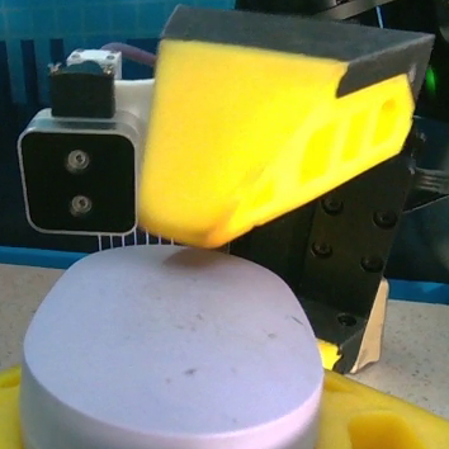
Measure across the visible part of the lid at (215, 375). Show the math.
Actual size ≈ 3.4 cm
Endpoints: (24, 367), (321, 380)
Size in the image = √((321 − 24)² + (380 − 367)²) = 297 px
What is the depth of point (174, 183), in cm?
7.9
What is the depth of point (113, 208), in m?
0.181
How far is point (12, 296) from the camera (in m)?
0.600
